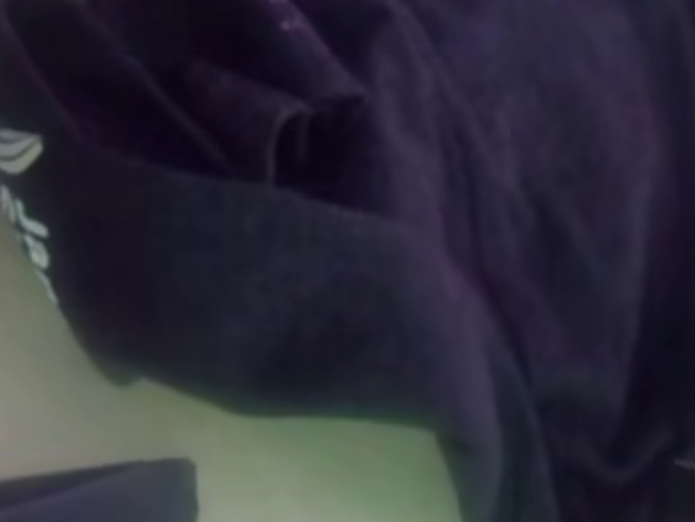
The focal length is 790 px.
The difference in camera distance, the surface at (x=520, y=99) minus the surface at (x=108, y=176), is 3 inches.
As the crow flies, the surface at (x=117, y=331) to the surface at (x=520, y=99) is 5 inches.
From the look of it, the surface at (x=641, y=53) is 9 inches from the camera.
Between the surface at (x=96, y=251) and the surface at (x=454, y=115), the object deeper in the scene is the surface at (x=454, y=115).
